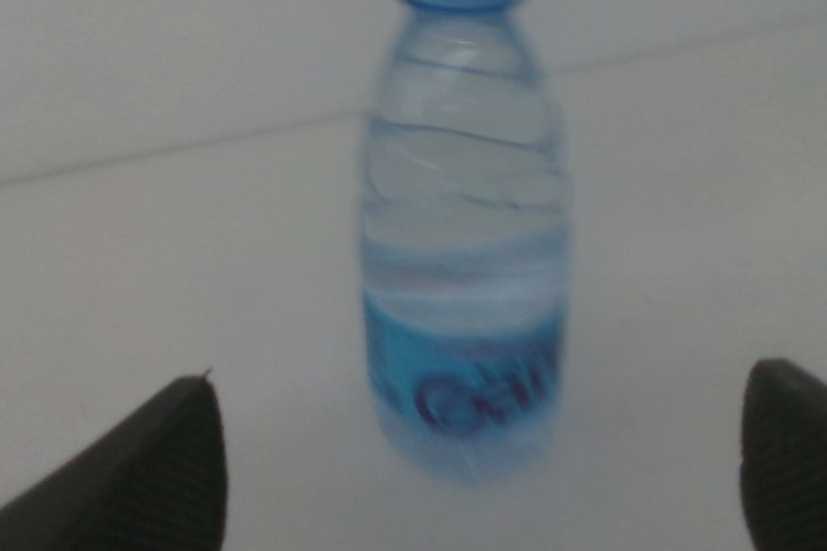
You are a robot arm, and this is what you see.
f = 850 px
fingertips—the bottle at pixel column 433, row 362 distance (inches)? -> about 5.2 inches
